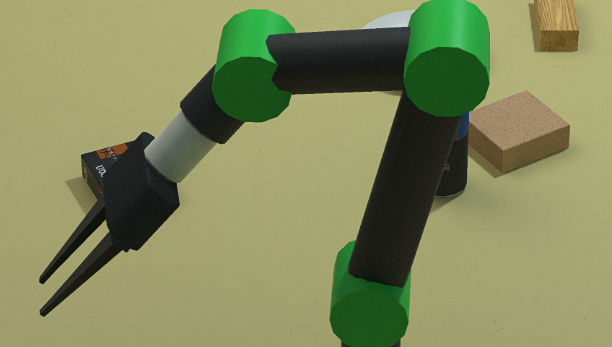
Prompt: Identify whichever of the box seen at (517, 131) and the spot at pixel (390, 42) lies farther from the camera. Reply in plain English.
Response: The box seen at (517, 131) is the farther one.

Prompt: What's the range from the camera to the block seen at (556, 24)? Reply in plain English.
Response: Maybe 264 cm.

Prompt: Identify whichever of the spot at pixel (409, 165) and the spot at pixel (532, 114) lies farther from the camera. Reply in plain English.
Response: The spot at pixel (532, 114) lies farther out.

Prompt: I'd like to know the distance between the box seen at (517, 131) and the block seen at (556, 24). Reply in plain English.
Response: It's about 22 cm.

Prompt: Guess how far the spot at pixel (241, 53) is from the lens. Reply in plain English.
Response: The depth is 197 cm.

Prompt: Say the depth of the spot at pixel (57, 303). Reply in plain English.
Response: That's 205 cm.

